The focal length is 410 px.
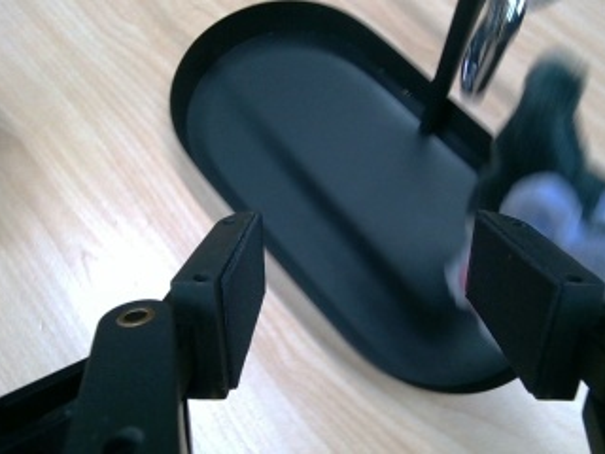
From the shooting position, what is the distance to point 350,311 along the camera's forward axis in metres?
0.26

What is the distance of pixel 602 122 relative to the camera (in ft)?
0.92

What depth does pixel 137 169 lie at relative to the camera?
0.30 metres

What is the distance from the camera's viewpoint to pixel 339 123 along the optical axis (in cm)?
29.2

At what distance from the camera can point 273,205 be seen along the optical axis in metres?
0.28

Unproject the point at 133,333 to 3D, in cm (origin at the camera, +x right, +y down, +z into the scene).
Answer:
(-2.6, 1.7, 6.6)

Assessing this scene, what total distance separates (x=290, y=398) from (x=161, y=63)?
25.9cm

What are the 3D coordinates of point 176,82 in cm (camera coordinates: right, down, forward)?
(-8.6, -10.0, 29.0)

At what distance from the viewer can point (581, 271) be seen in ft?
0.23

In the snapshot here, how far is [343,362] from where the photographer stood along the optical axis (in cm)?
24.6

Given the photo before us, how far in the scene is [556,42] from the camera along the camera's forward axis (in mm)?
304

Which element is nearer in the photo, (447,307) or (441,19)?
(447,307)

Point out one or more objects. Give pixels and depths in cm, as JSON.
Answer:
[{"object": "tray", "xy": [312, 142], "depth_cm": 29.0}, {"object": "post", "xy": [449, 65], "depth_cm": 21.7}]

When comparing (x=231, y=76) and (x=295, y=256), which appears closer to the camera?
(x=295, y=256)

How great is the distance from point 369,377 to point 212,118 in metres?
0.21

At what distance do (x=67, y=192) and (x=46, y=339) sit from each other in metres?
0.10

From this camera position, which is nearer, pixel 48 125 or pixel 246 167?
pixel 246 167

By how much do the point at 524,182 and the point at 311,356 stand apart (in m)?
0.16
